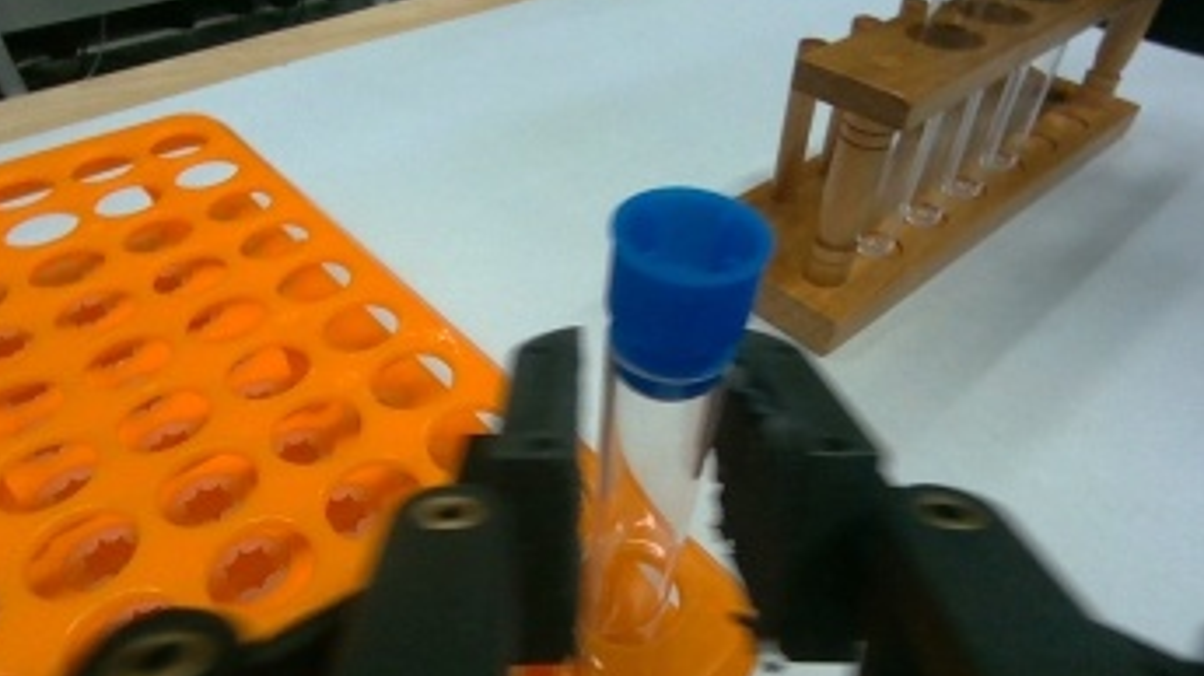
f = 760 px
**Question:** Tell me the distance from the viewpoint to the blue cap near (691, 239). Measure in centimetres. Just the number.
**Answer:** 7.8

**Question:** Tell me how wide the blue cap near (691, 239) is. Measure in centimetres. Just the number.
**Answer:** 1.4

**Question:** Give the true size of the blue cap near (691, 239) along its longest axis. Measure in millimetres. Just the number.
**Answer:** 21

